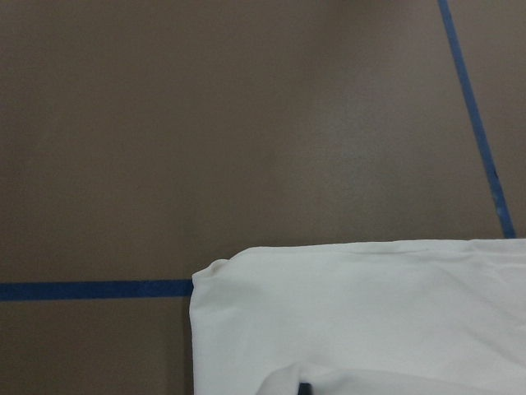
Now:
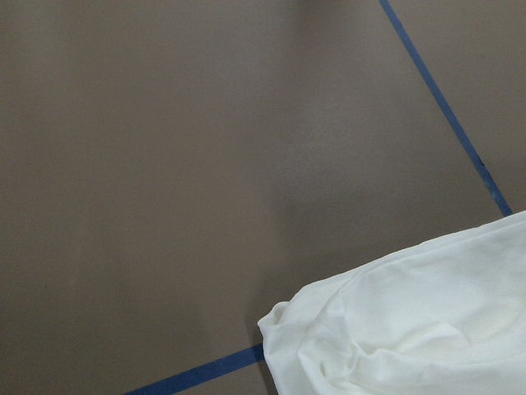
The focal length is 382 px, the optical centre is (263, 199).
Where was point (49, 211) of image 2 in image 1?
[3, 80]
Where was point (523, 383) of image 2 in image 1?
out of view
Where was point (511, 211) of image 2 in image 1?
out of view
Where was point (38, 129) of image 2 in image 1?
out of view
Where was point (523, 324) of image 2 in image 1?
out of view
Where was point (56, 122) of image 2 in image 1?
out of view
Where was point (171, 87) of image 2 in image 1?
out of view
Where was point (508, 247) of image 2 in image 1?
out of view
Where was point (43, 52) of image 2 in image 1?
out of view
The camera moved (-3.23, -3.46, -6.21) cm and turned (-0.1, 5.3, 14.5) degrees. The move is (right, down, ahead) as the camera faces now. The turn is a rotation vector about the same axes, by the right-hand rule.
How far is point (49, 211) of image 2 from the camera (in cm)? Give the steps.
Match in image 1: (3, 80)
Lens distortion: small
With the camera's turn undone = (3, 80) rotated by (0.1, -5.3, -14.5) degrees = (-76, 149)
Shift in x = -76 - 49 = -125 px
Pixels from centre = -76 - 263 = -339 px
Depth = (focal length * move right - pixels from centre * move ahead) / shift = (382 * (-3.23) - (-339) * (-6.21)) / (-125) = (-1233.86 - 2105.19) / (-125) = -3339.05 / (-125) = 26.7 cm
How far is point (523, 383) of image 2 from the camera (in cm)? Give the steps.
Match in image 1: out of view, so can't triangulate
Estimated depth ≈ 26.2 cm
